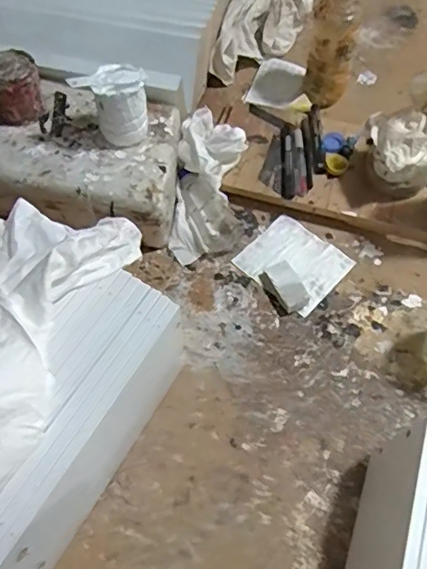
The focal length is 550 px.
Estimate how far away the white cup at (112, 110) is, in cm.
70.8
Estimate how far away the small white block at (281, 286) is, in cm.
72.8
